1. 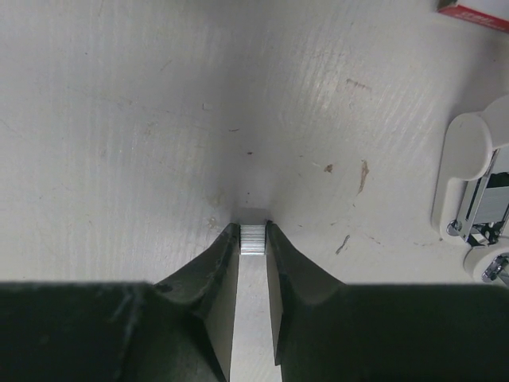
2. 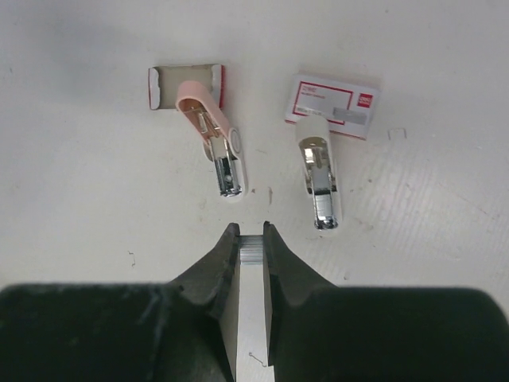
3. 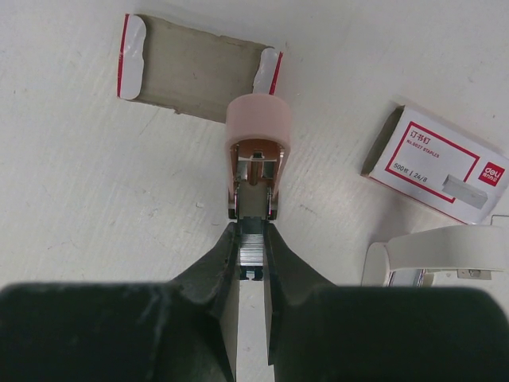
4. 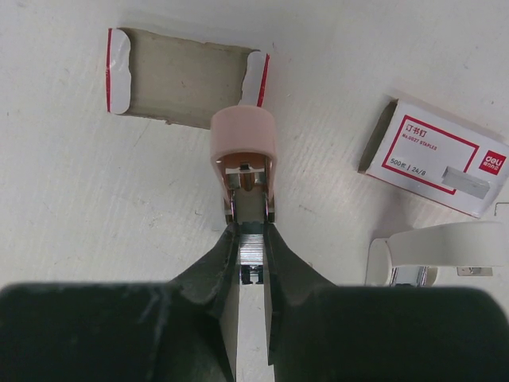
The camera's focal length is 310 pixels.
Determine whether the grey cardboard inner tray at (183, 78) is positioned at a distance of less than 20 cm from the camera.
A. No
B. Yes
B.

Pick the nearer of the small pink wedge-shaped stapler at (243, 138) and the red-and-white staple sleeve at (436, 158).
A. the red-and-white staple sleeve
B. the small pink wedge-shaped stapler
B.

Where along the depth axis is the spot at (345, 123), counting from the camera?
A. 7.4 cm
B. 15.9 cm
B.

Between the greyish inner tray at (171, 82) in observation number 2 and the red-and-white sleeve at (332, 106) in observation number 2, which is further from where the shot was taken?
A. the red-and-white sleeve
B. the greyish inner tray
B.

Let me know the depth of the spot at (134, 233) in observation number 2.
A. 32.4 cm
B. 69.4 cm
A.

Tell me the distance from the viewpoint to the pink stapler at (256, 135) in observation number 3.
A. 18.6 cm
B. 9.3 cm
B.

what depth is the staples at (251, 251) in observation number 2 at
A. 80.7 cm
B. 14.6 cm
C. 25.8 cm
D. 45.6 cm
B.

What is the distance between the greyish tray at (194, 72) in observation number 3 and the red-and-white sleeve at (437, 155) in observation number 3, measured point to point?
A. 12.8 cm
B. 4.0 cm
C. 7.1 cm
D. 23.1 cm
A.

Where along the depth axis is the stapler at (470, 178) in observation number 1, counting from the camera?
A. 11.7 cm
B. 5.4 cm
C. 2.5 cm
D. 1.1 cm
A.

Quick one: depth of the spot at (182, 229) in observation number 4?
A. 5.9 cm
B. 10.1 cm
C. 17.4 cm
C.

